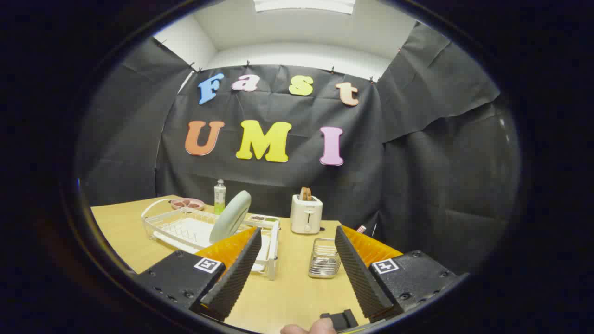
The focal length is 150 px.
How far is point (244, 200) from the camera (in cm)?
35.7
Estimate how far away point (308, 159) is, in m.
1.00
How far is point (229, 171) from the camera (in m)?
0.93
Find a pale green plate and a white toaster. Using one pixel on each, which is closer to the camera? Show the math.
Pale green plate: at (230, 217), depth ≈ 30.0 cm
White toaster: at (305, 213), depth ≈ 58.9 cm
Comparison: 30.0 < 58.9
Closer: pale green plate
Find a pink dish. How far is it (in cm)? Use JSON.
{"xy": [187, 203], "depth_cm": 64.6}
